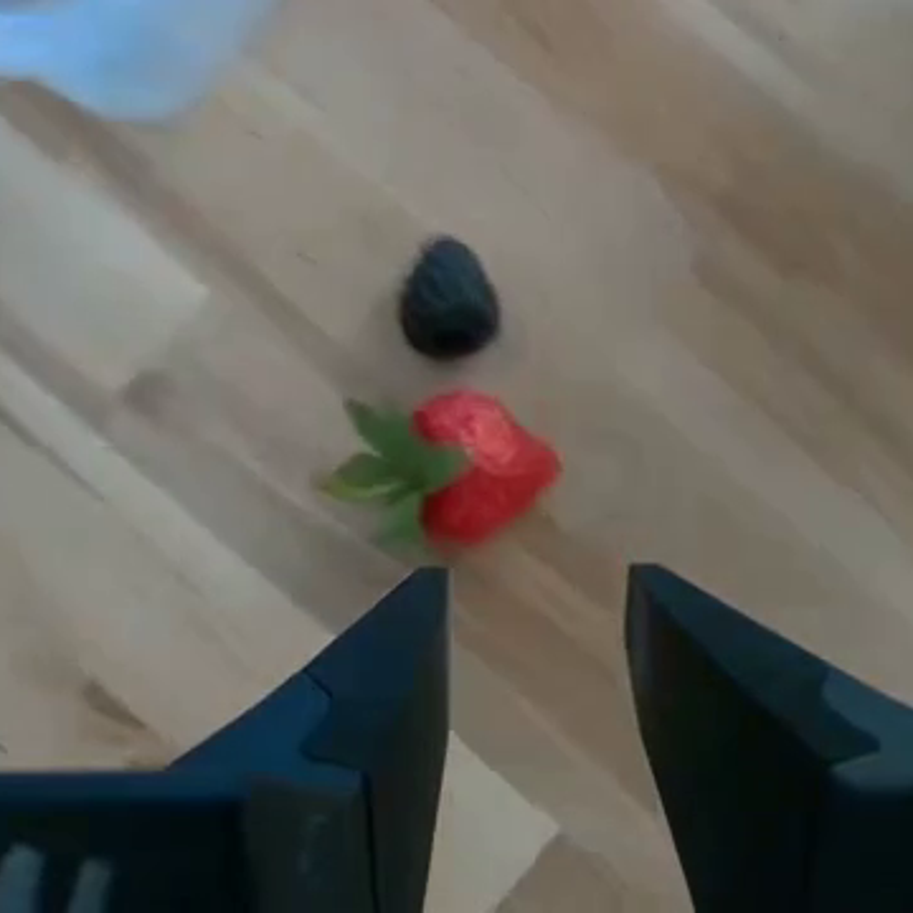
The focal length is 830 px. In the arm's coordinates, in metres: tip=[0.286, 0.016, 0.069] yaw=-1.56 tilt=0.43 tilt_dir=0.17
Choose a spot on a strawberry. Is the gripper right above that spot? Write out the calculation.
Strawberry: pixel (457, 467)
Where the gripper would land: (542, 561)
Error right in the picture ≈ -0.018 m
Error up in the picture ≈ 0.021 m
Picture right, in the arm's axes = (cos(yaw), sin(yaw)) = (cos(-1.56), sin(-1.56)) = (0.011, -1.000)
Picture up, in the arm's axes = (-sin(yaw), cos(yaw)) = (1.000, 0.011)
Move = error right · picture right + error up · picture up = -0.018 · (0.011, -1.000) + 0.021 · (1.000, 0.011) = (0.021, 0.018) m
New position = tip + move = (0.286, 0.016) + (0.021, 0.018) = (0.307, 0.034) m
Distance to move = √(0.021² + 0.018²) = 0.028 m
Lined up (within 0.02 m)? 0.028 ≥ 0.02, so no
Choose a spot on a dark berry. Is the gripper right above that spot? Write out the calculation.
Dark berry: pixel (450, 303)
Where the gripper would land: (542, 561)
Error right in the picture ≈ -0.020 m
Error up in the picture ≈ 0.057 m
Picture right, in the arm's axes = (cos(yaw), sin(yaw)) = (cos(-1.56), sin(-1.56)) = (0.011, -1.000)
Picture up, in the arm's axes = (-sin(yaw), cos(yaw)) = (1.000, 0.011)
Move = error right · picture right + error up · picture up = -0.020 · (0.011, -1.000) + 0.057 · (1.000, 0.011) = (0.057, 0.021) m
New position = tip + move = (0.286, 0.016) + (0.057, 0.021) = (0.343, 0.037) m
Distance to move = √(0.057² + 0.021²) = 0.061 m
Lined up (within 0.02 m)? 0.061 ≥ 0.02, so no
